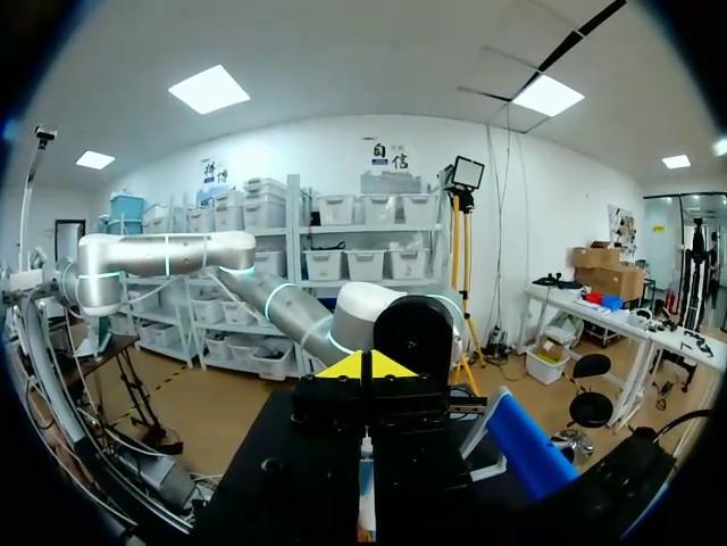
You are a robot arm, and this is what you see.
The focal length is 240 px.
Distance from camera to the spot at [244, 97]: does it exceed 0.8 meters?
Yes.
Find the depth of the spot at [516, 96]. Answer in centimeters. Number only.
150.0
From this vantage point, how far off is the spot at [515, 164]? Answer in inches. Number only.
89.5
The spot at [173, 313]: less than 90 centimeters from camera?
No.
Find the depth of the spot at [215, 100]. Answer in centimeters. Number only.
143.6
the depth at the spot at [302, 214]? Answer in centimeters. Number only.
190.2
